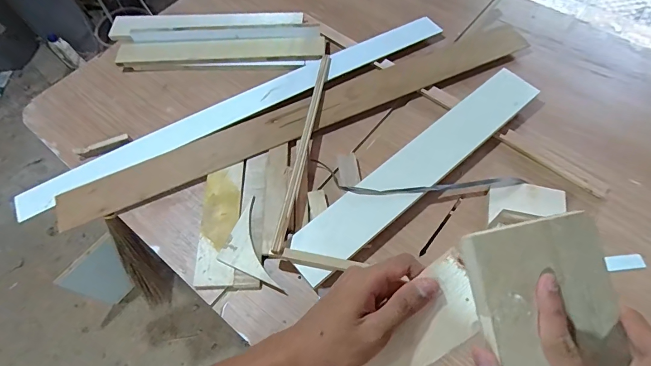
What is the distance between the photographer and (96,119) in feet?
3.044

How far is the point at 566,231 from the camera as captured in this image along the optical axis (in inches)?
10.15

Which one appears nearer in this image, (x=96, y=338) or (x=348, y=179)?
(x=348, y=179)

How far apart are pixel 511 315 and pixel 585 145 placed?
799mm

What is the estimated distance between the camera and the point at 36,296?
146.7 cm

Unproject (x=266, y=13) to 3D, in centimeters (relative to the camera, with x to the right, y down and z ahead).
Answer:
(-16.1, -45.9, 98.7)

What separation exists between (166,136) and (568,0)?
2.292 metres

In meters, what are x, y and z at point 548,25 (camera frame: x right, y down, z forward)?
(0.616, -0.436, 1.018)

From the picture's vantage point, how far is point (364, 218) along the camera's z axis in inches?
29.02

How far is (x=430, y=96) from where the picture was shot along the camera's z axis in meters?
0.907

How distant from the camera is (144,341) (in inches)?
53.77

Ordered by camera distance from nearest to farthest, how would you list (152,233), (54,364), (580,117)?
(152,233), (580,117), (54,364)

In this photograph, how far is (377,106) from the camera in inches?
35.44

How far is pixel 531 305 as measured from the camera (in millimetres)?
246

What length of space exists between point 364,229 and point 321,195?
131 mm

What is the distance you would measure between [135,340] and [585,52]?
68.55 inches

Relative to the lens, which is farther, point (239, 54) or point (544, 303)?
point (239, 54)

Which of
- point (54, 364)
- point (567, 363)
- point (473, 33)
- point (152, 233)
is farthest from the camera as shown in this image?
point (54, 364)

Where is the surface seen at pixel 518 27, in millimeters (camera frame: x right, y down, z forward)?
(530, -429, 1013)

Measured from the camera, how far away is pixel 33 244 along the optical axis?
1.517m

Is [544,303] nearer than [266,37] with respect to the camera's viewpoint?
Yes

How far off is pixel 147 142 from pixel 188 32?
1.147ft

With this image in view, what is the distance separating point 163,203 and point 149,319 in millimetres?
820
